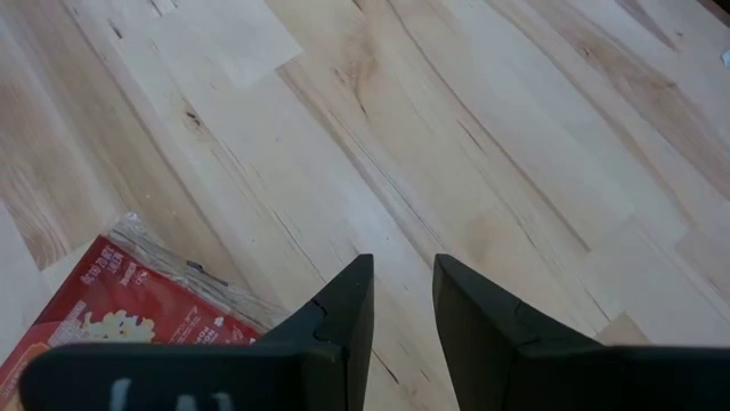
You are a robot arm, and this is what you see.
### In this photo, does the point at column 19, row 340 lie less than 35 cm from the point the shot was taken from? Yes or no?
Yes

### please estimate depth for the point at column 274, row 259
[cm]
18.2 cm

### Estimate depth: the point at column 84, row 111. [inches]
7.9 in

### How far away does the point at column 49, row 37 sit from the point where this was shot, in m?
0.213 m

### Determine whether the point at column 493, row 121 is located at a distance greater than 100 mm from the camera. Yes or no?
Yes

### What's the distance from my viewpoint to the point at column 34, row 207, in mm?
186 mm

